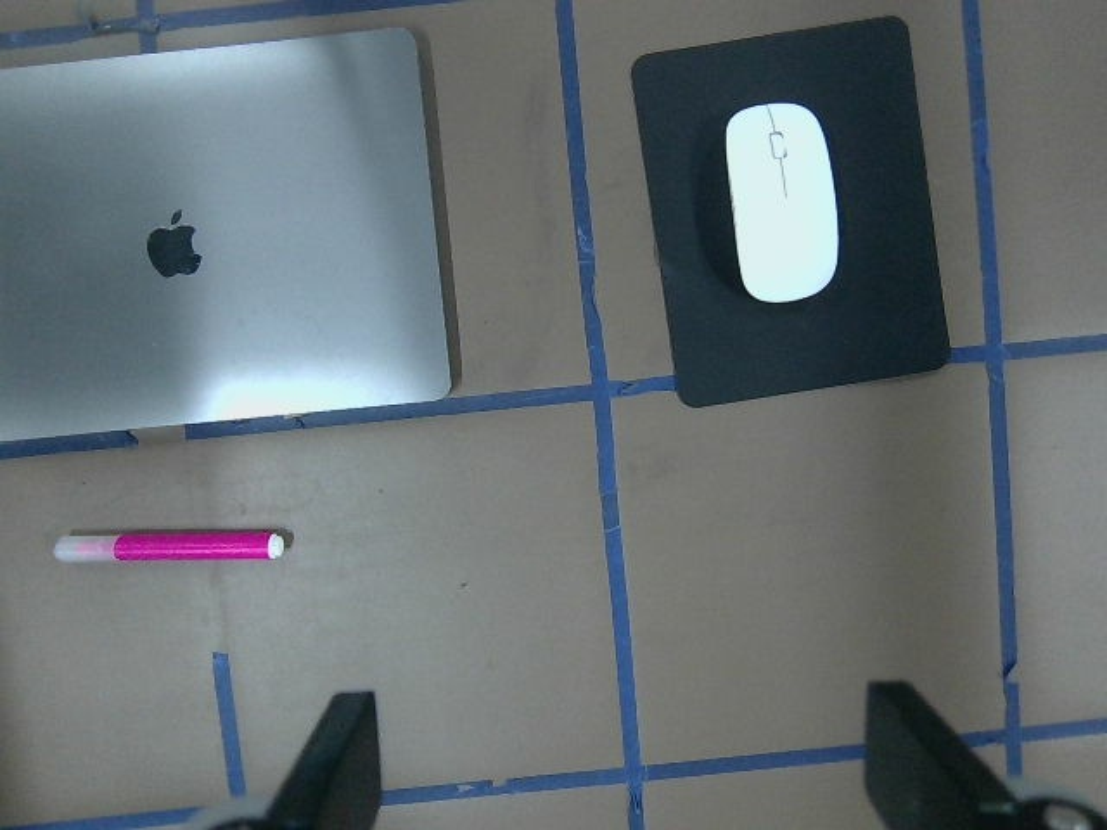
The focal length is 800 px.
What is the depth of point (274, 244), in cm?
47.1
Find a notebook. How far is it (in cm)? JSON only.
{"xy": [220, 242], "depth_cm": 47.1}
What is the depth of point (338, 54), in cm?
46.4
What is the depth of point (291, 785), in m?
0.113
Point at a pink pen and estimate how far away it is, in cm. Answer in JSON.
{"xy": [236, 543], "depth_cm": 47.8}
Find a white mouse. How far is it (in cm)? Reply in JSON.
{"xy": [779, 159], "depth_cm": 45.3}
